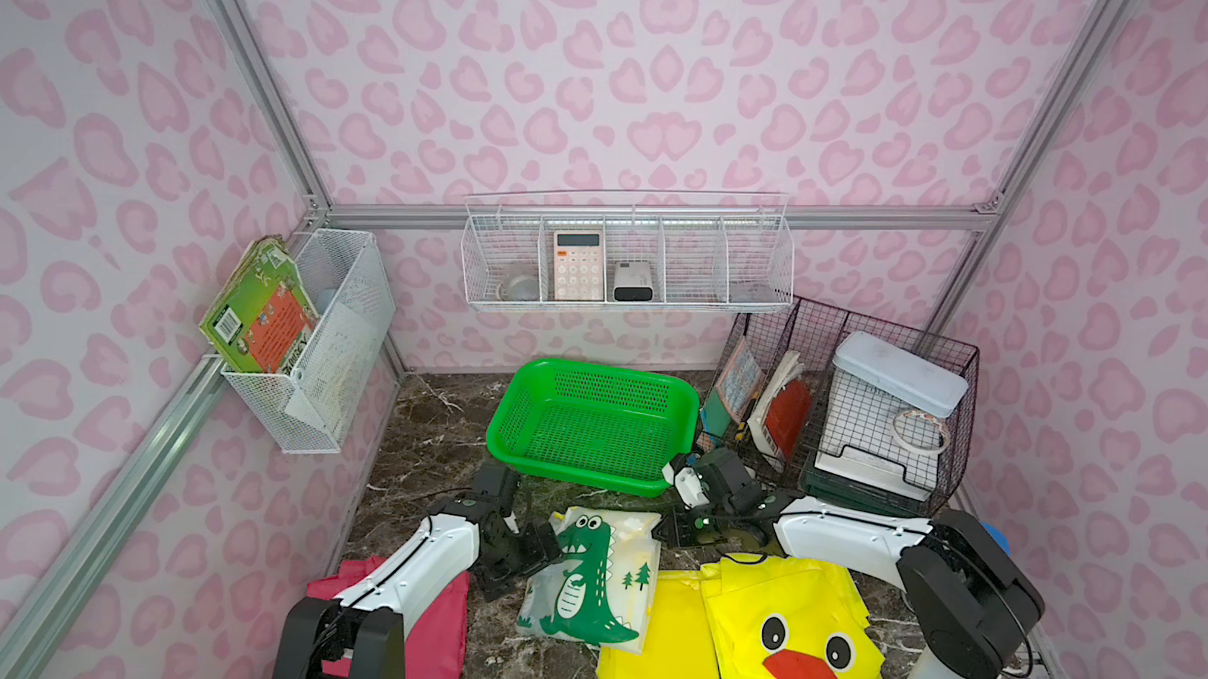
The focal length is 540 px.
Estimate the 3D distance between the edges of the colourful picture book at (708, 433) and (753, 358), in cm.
20.7
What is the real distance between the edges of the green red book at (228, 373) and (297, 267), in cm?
18.6
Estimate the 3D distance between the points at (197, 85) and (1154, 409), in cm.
133.8
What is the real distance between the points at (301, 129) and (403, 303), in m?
0.36
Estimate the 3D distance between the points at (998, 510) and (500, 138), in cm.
111.3
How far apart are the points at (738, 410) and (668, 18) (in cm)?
67.0
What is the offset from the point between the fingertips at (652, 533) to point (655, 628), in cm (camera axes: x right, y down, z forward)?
0.2, 13.8, -5.0
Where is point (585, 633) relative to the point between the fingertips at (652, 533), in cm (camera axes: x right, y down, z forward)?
-10.5, 13.9, -6.9
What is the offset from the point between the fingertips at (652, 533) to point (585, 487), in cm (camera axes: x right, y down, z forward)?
-12.1, -5.7, 14.0
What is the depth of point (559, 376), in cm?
114.2
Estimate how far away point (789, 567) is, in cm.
90.3
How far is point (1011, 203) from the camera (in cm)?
93.7
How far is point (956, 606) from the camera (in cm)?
46.8
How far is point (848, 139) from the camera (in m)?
0.90
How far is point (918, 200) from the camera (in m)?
0.98
